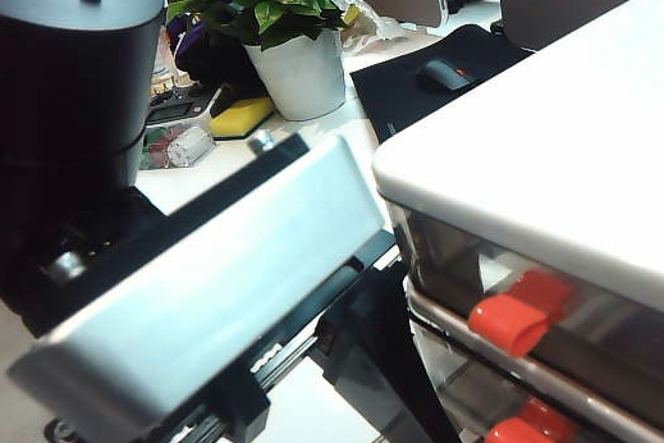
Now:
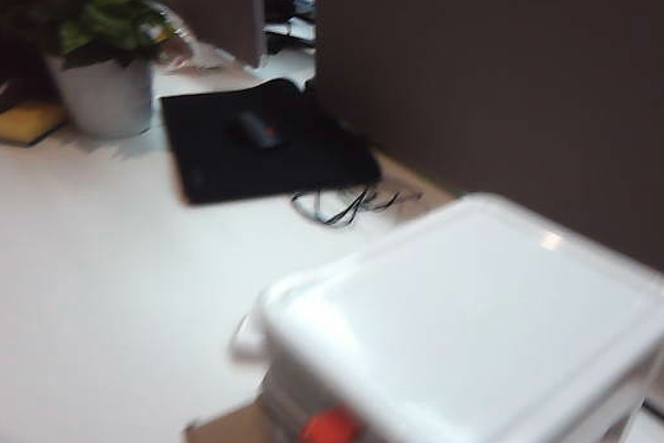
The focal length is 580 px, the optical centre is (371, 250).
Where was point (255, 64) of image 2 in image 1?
[437, 23]
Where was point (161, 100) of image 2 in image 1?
[352, 75]
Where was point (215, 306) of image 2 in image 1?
hidden
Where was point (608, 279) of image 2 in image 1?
out of view
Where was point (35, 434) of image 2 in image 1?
hidden
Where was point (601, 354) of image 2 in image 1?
out of view
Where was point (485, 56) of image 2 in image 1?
out of view
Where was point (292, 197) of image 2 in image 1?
hidden
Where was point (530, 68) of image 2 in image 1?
out of view
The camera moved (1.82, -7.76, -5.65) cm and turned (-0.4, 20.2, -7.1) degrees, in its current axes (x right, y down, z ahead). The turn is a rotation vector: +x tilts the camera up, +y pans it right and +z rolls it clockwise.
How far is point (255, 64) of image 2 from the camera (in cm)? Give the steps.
In image 1: (437, 23)
Lens distortion: small
Corrected for the turn = (437, 23) rotated by (0.4, -20.2, 7.1) degrees = (259, 12)
Disparity in y = 12 - 64 = -52 px
Pixels from centre = 12 - 250 = -238 px
Depth = (focal length * move down - pixels from centre * move ahead) / disparity = (580 * (-7.76) - (-238) * (-5.65)) / (-52) = (-4500.8 - 1344.7) / (-52) = -5845.5 / (-52) = 112.4 cm
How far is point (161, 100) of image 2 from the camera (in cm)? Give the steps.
In image 1: (352, 75)
Lens distortion: small
Corrected for the turn = (352, 75) rotated by (0.4, -20.2, 7.1) degrees = (161, 43)
Disparity in y = 43 - 100 = -57 px
Pixels from centre = 43 - 250 = -207 px
Depth = (focal length * move down - pixels from centre * move ahead) / disparity = (580 * (-7.76) - (-207) * (-5.65)) / (-57) = (-4500.8 - 1169.55) / (-57) = -5670.35 / (-57) = 99.5 cm
